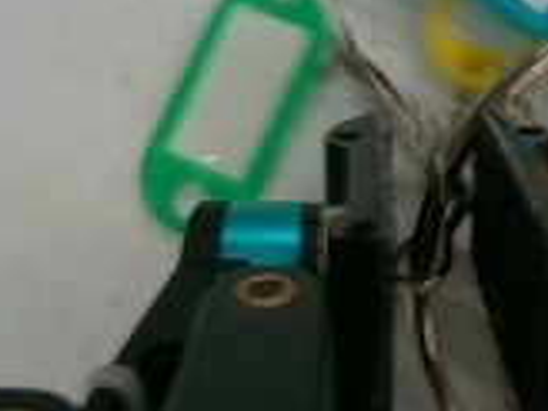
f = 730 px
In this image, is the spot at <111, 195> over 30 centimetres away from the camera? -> no
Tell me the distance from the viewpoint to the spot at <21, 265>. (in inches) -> about 5.3 inches
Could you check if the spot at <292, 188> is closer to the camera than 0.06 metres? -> no
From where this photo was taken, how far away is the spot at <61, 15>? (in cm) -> about 14.2 centimetres
